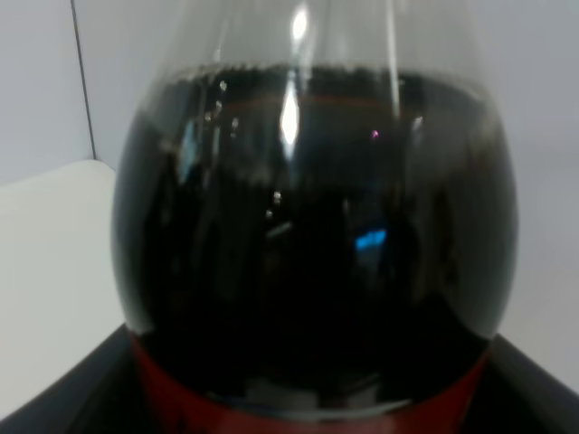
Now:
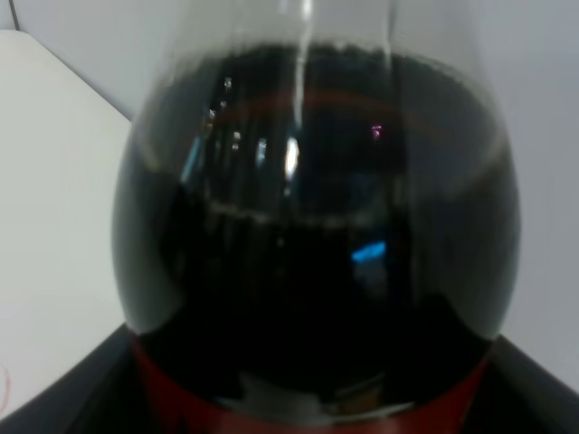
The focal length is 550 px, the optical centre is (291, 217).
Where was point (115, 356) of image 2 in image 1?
on the gripper
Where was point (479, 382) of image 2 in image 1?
on the gripper
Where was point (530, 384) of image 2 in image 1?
on the gripper
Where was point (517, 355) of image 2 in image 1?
on the gripper
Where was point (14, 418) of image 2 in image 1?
on the gripper
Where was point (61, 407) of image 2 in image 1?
on the gripper
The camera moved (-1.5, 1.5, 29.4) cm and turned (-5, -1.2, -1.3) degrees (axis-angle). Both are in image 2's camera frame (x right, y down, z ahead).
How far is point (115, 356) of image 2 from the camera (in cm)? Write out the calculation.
Same point in image 1: it moves with the camera, so can't triangulate
Depth ≈ 10.1 cm
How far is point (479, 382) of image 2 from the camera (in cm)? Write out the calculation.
Same point in image 1: it moves with the camera, so can't triangulate
Depth ≈ 11.0 cm
